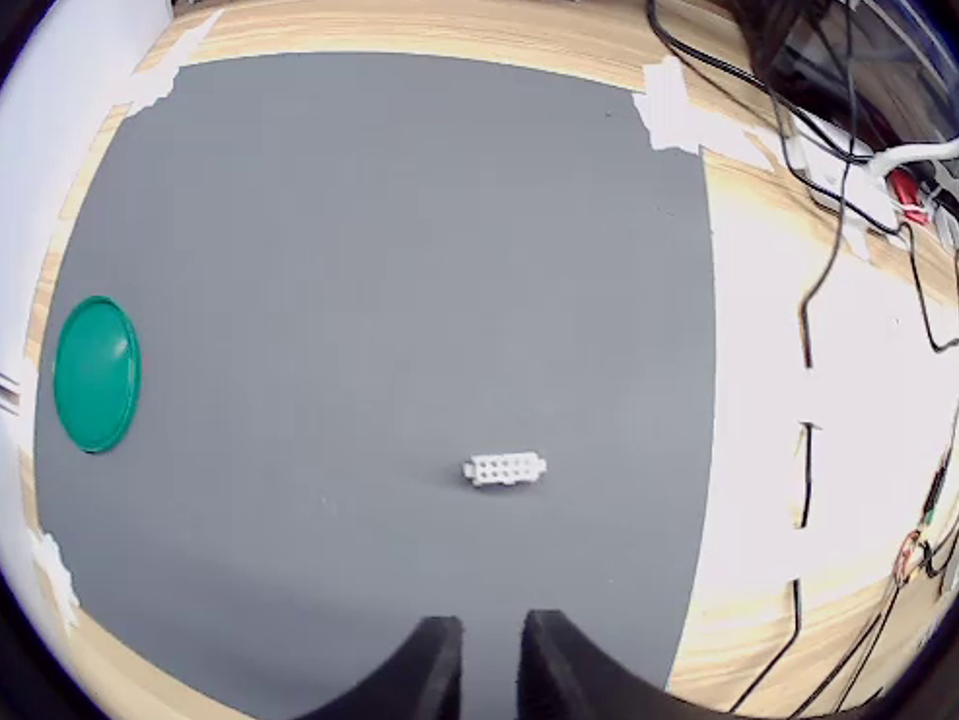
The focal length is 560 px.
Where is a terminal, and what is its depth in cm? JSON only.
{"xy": [504, 468], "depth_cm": 20.3}
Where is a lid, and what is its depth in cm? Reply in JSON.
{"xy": [98, 376], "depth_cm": 21.3}
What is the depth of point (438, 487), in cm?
21.9
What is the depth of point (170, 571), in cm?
19.1
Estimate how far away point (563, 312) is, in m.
0.25
